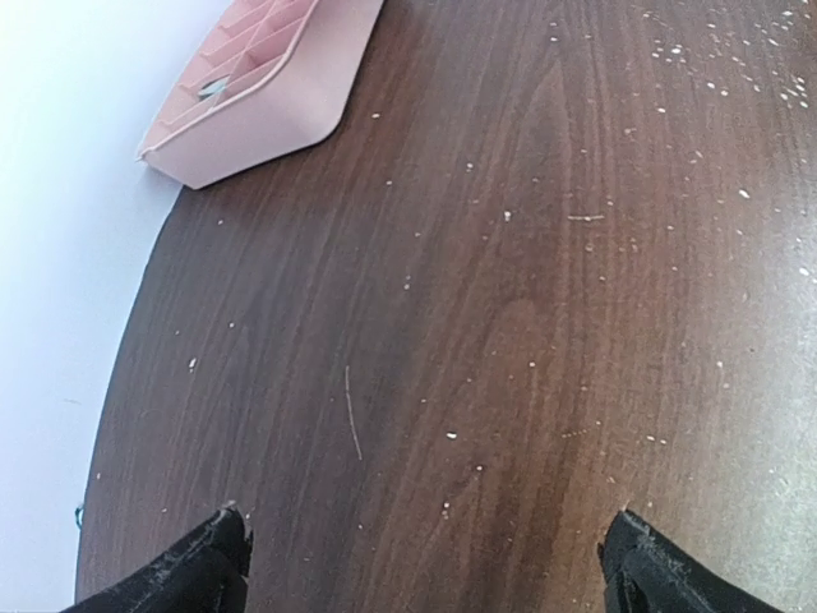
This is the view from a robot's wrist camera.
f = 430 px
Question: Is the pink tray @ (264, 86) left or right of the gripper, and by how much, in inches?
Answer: Left 4.6 inches.

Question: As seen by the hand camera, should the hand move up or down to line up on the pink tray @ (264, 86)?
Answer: Up.

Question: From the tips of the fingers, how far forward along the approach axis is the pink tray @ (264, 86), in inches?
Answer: Roughly 10.0 inches.

